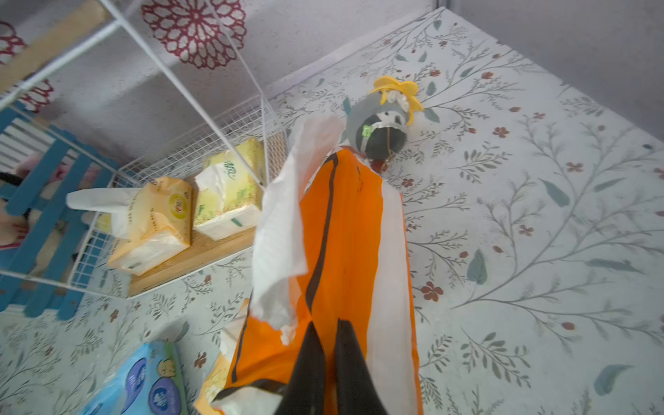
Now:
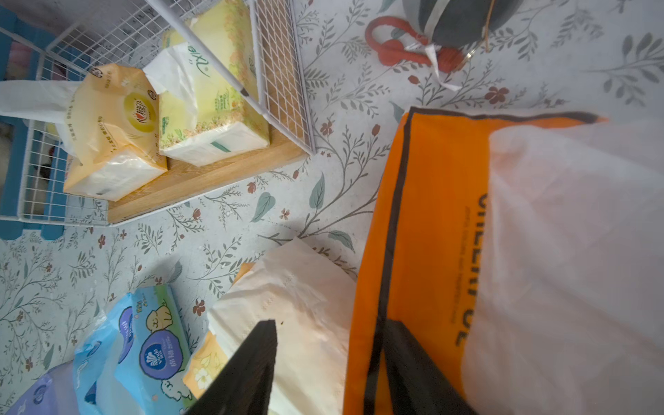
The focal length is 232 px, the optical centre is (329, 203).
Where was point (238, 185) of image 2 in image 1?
[244, 252]
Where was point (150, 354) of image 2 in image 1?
[157, 395]
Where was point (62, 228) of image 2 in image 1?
[75, 310]
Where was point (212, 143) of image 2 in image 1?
[231, 220]
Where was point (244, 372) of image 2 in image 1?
on the gripper
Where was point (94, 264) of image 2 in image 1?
[100, 339]
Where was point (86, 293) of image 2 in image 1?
[85, 369]
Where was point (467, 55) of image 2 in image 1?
[387, 163]
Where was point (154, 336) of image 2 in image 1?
[162, 381]
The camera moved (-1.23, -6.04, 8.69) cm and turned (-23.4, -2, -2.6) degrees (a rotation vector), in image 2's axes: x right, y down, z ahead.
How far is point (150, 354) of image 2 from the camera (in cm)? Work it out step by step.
Match in image 1: (157, 395)
Lens distortion: small, but non-square pixels can throw off triangulation
Depth ≈ 20.6 cm
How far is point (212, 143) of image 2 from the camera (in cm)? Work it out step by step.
Match in image 1: (231, 220)
Lens distortion: small
Without the rotation = (231, 220) rotated by (23.4, 2, 2.6) degrees = (237, 118)
Disparity in x = 237 − 212 = 25 px
Pixels from centre = 237 − 329 = -92 px
Depth = (focal length × move right − pixels from centre × move ahead) ÷ disparity = (232 × (-1.23) − (-92) × 8.69) ÷ 25 = (-285.36 − (-799.48)) ÷ 25 = 514.12 ÷ 25 = 20.6 cm
